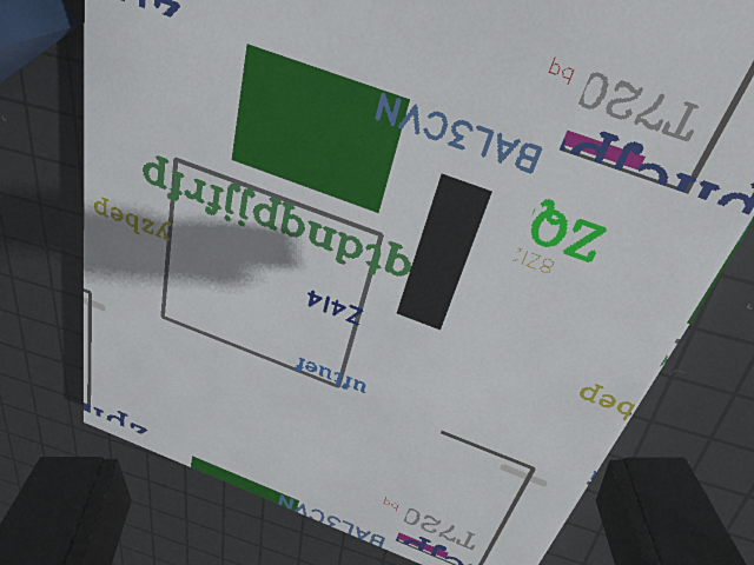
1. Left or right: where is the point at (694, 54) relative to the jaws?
Right.
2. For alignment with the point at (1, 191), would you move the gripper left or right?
Left.
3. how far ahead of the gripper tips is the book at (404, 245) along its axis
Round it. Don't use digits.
Seven centimetres.
